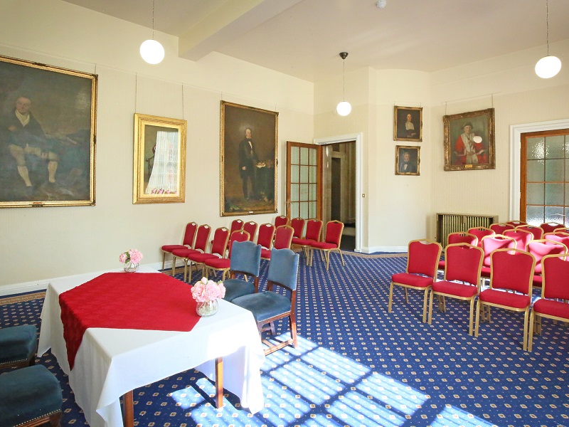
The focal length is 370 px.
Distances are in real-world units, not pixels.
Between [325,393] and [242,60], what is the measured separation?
7196mm

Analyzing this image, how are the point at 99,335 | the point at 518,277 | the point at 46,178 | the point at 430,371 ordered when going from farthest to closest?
the point at 46,178, the point at 518,277, the point at 430,371, the point at 99,335

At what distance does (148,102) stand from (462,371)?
6.26 metres

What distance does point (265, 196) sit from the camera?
8614 millimetres

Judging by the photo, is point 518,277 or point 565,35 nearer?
point 518,277

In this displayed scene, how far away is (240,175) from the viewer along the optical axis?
26.6ft

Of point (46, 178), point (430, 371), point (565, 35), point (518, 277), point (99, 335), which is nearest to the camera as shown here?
point (99, 335)

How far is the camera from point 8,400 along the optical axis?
196 centimetres

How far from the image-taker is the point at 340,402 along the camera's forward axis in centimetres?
274

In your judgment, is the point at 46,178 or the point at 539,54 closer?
the point at 46,178

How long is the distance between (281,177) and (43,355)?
20.7ft

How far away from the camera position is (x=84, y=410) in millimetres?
2398

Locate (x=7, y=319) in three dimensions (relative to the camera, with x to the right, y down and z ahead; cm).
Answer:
(-321, 123, 439)

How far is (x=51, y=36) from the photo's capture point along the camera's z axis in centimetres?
563

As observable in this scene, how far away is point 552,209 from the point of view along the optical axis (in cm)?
743

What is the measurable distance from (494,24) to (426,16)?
1348 mm

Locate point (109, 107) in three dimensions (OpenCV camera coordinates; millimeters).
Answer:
(-2903, -1771, 6253)

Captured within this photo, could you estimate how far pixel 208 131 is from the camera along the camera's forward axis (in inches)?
298

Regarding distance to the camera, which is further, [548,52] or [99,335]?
[548,52]

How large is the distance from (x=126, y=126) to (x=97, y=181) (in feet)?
3.52

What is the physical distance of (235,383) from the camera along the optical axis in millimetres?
2706

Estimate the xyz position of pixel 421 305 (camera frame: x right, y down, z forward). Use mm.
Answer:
(1859, 1248, 4997)

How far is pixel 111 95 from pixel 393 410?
6.16 meters
